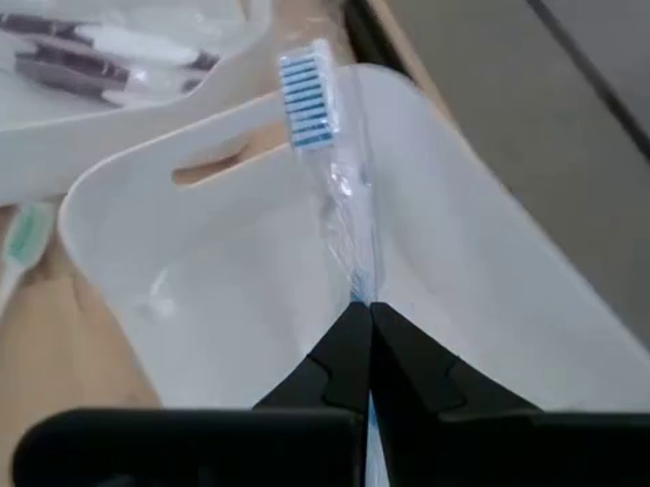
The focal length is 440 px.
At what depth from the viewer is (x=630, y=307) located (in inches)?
50.55

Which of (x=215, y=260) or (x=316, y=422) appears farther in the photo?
(x=215, y=260)

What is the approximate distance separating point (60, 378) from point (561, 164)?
1.645 meters

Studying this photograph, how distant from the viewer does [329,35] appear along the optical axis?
0.297 meters

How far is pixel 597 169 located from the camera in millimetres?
1516

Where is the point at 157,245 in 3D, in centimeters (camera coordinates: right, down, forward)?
(-7.6, 0.1, 20.0)

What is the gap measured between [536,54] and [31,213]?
197.4 centimetres

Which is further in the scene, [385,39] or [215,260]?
[385,39]

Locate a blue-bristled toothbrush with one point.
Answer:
[331, 176]

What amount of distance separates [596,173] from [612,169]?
7.5 centimetres

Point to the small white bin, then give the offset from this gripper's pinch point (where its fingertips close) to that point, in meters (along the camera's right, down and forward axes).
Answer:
(220,271), offset (-0.062, -0.006, 0.105)

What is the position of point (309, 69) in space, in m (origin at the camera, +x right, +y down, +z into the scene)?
(-0.005, -0.052, 0.131)

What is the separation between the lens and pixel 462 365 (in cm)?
7.1

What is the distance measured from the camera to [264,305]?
20.8 centimetres

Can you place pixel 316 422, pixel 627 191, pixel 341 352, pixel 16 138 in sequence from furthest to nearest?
pixel 627 191 > pixel 16 138 > pixel 341 352 > pixel 316 422

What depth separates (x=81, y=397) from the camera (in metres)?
0.186

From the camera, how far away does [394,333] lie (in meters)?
0.085

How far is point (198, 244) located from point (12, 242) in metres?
0.081

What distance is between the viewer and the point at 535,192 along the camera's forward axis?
1.438 metres
